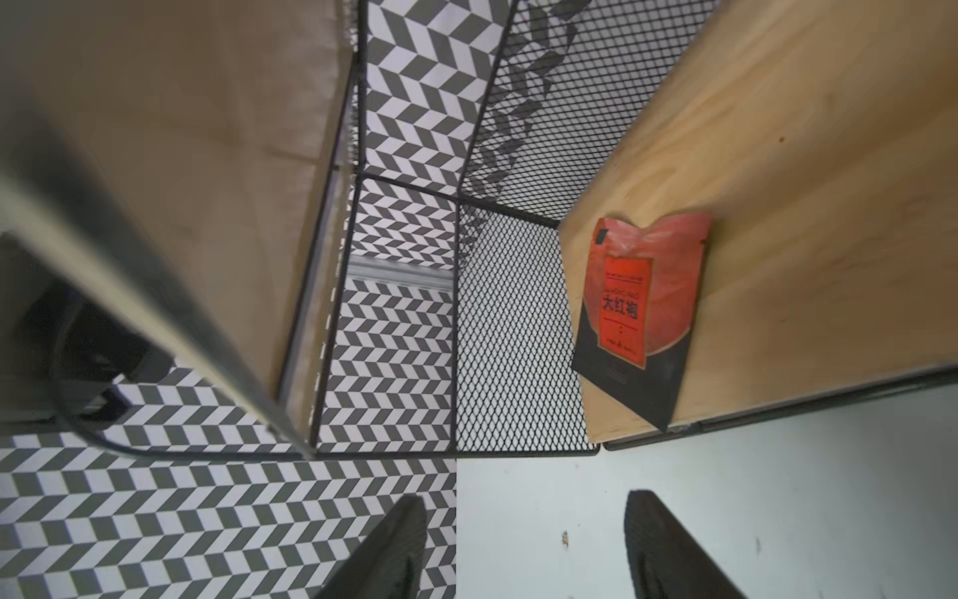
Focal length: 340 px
### can u tell if the tea bag at 643,311 is left or right of gripper
right

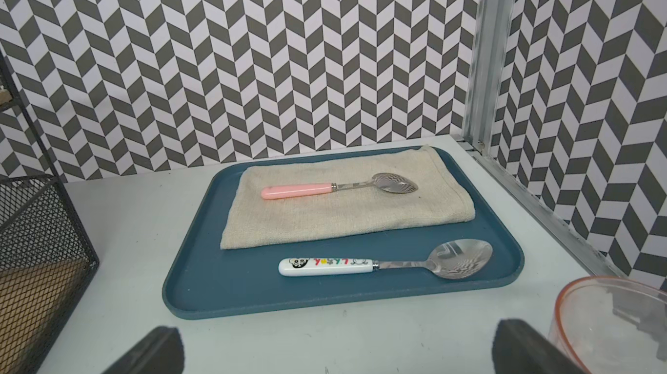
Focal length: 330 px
### can u tell if the pink-handled spoon at 296,191 is left or right of gripper
left

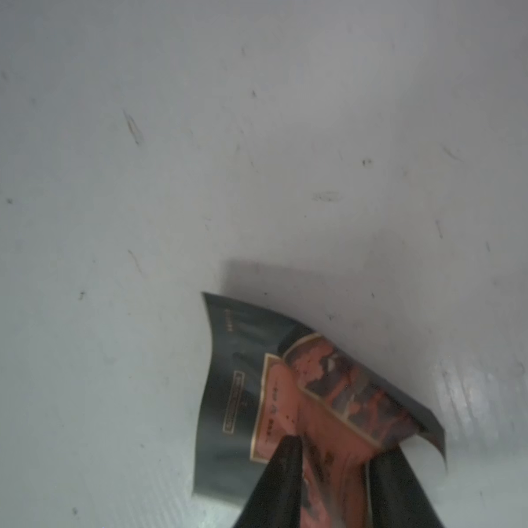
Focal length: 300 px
### can u tell if the loose sachet at 286,388 is left or right of gripper
left

